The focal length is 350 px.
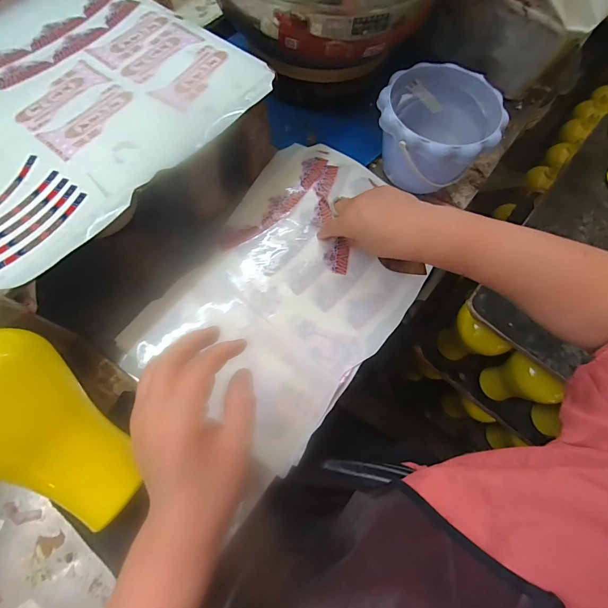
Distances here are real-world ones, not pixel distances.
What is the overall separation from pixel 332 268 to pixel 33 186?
34.5 centimetres

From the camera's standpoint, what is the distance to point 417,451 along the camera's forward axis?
0.985 m

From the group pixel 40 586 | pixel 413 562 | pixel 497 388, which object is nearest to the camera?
pixel 413 562

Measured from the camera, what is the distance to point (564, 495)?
0.200m

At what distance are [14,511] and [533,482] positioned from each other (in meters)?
0.478

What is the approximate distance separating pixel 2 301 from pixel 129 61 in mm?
322

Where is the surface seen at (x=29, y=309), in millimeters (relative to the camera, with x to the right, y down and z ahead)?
(-270, 5, 345)

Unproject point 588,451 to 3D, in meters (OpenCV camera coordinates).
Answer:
(0.178, 0.092, 0.219)

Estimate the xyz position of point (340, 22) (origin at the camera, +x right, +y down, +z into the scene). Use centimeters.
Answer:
(4.3, -32.6, 40.6)

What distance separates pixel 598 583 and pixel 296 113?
646mm

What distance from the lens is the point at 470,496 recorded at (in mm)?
240

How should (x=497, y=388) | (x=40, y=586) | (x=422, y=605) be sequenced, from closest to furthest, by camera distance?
(x=422, y=605) < (x=40, y=586) < (x=497, y=388)

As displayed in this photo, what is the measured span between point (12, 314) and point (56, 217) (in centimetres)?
10.2

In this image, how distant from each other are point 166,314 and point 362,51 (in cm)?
41.8

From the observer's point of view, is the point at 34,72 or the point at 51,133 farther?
the point at 34,72

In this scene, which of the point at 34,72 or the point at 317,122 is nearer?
the point at 34,72

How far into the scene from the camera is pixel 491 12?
0.536m

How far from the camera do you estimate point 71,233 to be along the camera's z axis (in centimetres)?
34.0

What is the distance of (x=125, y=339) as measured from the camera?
428 millimetres

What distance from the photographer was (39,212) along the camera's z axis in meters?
0.346

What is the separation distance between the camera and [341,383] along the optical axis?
0.418 metres

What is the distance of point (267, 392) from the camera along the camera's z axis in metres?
0.406

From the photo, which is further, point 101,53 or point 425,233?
point 101,53
